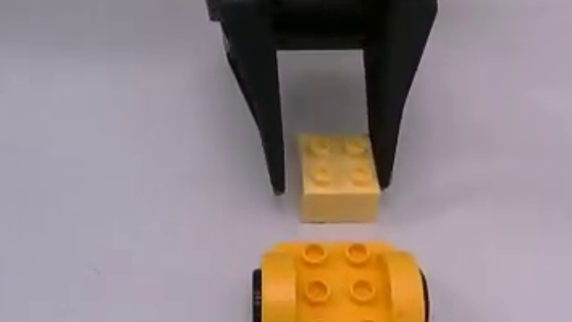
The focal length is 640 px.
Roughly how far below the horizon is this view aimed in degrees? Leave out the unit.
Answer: 46
